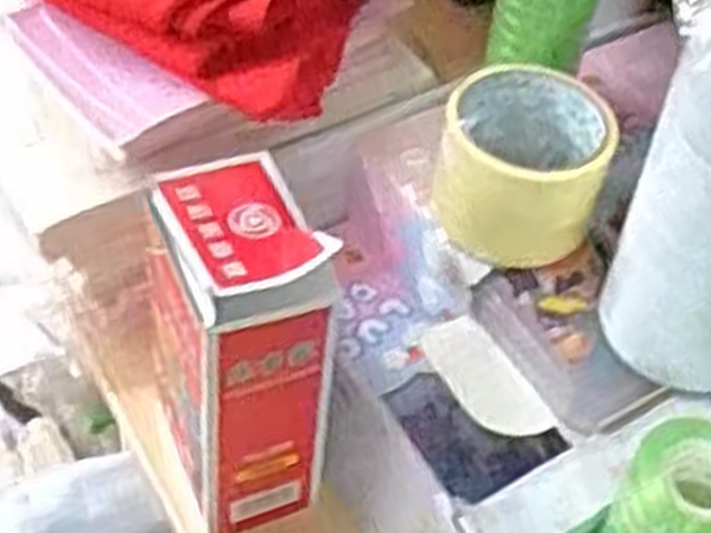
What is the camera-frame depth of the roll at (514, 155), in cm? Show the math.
Opposite edges: (522, 63), (522, 269)
True size across the view ≈ 11.3 cm
Apparent size = 269 - 63 = 206 px
Focal length ≈ 1200 px
Depth = focal length · true size / apparent size = 1200 · 11.3 / 206 = 65.8 cm
